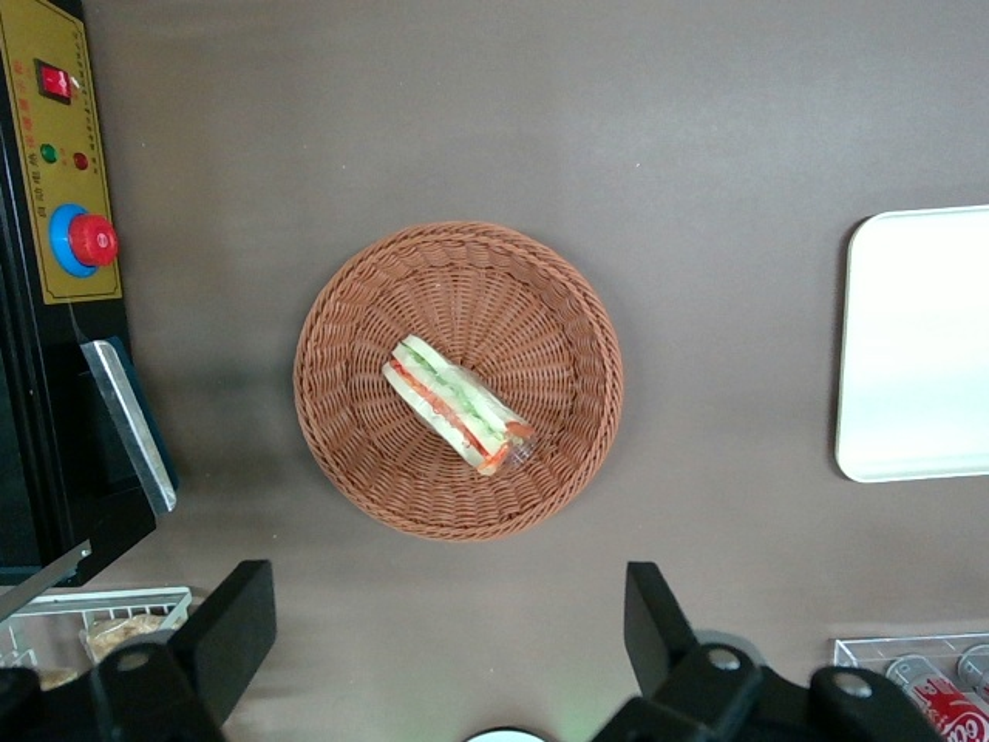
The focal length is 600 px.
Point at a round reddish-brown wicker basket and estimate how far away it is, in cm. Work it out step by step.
Location: (348, 317)
Edge pixels: (294, 381), (623, 381)
Apparent size = 623 - 294 = 329 px
True size ~ 29.2 cm
Depth = focal length * true size / apparent size = 600 * 29.2 / 329 = 53.3 cm
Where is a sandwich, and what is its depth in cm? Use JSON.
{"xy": [459, 405], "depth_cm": 49.7}
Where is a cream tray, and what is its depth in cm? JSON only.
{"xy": [918, 348], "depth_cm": 58.0}
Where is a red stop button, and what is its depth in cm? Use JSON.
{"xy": [91, 240], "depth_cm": 47.8}
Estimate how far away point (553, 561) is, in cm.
63.6
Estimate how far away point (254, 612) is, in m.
0.14
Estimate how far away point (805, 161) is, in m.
0.54
